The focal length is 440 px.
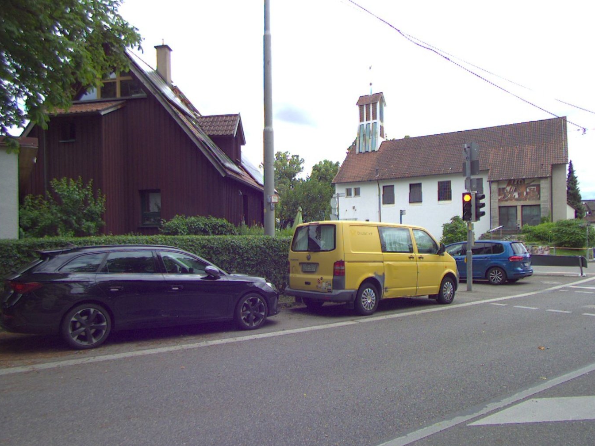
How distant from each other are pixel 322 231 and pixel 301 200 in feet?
37.5

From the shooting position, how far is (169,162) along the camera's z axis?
1617 cm

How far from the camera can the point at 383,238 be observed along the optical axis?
9749mm

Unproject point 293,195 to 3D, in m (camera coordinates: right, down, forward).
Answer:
(-0.17, -1.27, 20.93)

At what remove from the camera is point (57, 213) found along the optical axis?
13.4 metres

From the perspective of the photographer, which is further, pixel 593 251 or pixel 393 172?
pixel 393 172

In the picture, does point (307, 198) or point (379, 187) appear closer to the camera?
point (307, 198)

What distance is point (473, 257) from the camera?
16.8 meters

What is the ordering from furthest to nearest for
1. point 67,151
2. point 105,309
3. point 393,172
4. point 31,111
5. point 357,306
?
point 393,172 → point 67,151 → point 357,306 → point 31,111 → point 105,309

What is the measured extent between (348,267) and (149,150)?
34.5 feet

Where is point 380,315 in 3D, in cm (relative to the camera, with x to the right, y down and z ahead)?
(164, 177, 866)

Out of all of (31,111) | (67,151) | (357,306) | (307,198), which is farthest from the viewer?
(307,198)

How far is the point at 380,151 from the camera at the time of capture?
57.6m

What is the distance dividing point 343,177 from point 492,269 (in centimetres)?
4016

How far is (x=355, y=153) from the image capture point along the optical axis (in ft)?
196

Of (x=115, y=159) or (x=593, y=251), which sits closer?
(x=115, y=159)

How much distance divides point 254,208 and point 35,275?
15.1 meters

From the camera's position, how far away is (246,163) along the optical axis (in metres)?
22.6

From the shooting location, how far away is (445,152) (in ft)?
171

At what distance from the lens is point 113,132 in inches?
630

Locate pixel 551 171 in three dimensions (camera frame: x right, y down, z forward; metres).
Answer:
(25.57, -4.96, 45.39)

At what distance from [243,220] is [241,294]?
475 inches

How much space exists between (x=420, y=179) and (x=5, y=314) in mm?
50027
